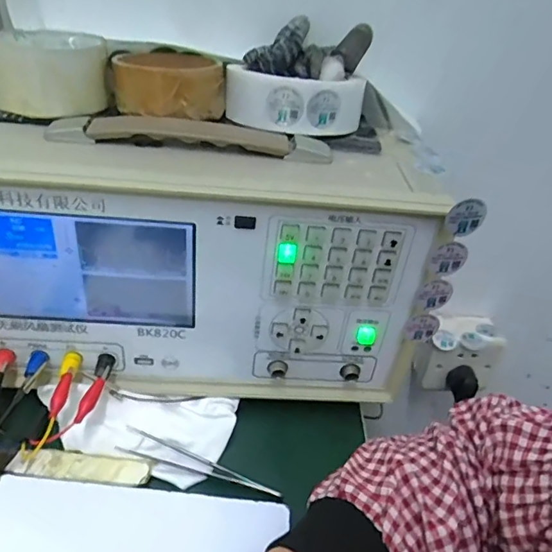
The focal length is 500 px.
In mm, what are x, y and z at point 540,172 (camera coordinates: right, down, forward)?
(240, -94, 455)

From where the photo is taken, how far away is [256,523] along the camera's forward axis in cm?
33.0

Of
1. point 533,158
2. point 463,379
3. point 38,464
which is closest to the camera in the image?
point 38,464

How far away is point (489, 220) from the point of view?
51.9cm

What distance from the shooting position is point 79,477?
347mm

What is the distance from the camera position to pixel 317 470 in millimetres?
410

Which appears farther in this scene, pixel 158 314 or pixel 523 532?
pixel 158 314

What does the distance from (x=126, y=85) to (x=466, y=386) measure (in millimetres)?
482

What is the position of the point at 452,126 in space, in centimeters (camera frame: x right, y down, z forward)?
(14.7, -12.4, 41.5)

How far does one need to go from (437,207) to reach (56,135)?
256mm

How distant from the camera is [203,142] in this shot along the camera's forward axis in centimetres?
34.4

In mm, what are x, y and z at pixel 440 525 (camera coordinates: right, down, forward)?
(97, 147, 295)

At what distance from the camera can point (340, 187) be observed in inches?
12.52

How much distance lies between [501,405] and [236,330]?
23.0 centimetres

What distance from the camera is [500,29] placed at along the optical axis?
0.26 metres

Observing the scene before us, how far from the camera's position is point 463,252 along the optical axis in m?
0.33

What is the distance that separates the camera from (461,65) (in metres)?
0.33

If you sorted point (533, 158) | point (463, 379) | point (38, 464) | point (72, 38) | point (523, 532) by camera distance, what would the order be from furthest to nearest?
point (463, 379) > point (533, 158) > point (72, 38) > point (38, 464) > point (523, 532)

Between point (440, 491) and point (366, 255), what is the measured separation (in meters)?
0.16

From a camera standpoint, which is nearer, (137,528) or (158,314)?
(137,528)

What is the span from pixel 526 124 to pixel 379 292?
0.18 meters

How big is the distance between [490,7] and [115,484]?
1.161 ft
